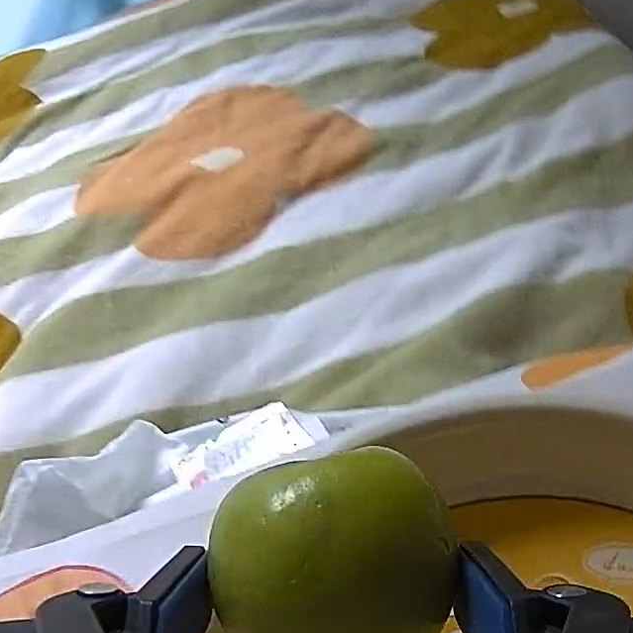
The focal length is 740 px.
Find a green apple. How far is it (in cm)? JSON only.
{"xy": [333, 558], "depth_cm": 12.5}
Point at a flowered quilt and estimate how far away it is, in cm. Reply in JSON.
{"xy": [344, 178], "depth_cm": 65.9}
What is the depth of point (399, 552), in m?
0.127
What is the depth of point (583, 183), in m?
0.590
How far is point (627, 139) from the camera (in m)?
0.602
